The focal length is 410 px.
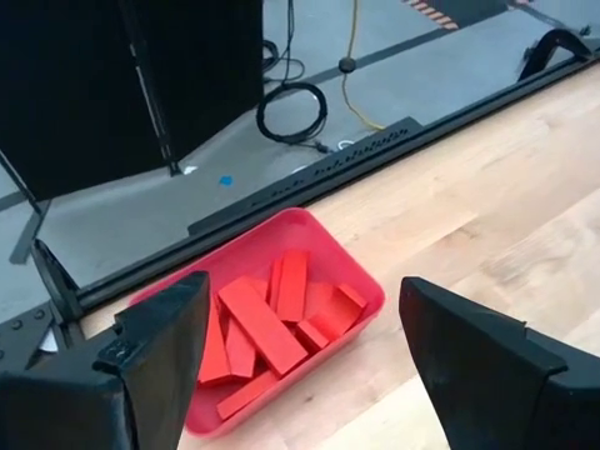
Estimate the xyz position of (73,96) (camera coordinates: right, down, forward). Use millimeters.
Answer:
(-714, -403, 1223)

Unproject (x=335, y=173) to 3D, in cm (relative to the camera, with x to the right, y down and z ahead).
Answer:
(4.1, -6.0, 47.8)

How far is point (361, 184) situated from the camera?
0.490 m

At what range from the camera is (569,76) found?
2.066 feet

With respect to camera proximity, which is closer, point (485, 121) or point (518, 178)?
point (518, 178)

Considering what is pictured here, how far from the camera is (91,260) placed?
53.55 inches

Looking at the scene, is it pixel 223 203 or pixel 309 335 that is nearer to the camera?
pixel 309 335

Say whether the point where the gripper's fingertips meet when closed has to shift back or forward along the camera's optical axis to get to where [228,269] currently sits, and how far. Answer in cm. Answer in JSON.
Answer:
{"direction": "forward", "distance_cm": 25.6}

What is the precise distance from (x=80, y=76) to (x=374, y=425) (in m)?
1.273

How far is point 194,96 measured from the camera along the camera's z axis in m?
1.472

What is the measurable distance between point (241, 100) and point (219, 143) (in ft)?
0.662

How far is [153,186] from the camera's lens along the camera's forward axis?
1.568m

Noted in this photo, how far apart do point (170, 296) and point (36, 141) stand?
150.9cm

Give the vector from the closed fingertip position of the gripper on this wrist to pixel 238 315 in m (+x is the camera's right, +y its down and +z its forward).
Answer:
(-0.055, 0.057, 0.230)

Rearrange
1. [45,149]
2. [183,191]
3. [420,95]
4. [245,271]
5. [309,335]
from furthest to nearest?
[420,95]
[183,191]
[45,149]
[245,271]
[309,335]

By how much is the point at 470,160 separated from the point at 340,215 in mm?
190

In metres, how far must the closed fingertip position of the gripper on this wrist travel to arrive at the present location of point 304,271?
0.270

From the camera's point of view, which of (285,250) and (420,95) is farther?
(420,95)

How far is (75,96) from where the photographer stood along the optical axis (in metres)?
1.225

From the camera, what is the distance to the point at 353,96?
1.895 meters

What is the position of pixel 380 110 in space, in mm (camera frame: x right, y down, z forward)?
(356, -509, 1839)

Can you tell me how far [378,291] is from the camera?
0.336m

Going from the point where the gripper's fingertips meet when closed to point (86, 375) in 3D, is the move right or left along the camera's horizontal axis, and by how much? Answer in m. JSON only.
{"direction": "left", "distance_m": 0.032}

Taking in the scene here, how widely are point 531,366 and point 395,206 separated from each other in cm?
41.7

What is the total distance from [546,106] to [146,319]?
0.661 meters

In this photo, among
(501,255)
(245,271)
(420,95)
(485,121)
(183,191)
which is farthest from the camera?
(420,95)

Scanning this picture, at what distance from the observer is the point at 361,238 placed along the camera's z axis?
44.7cm
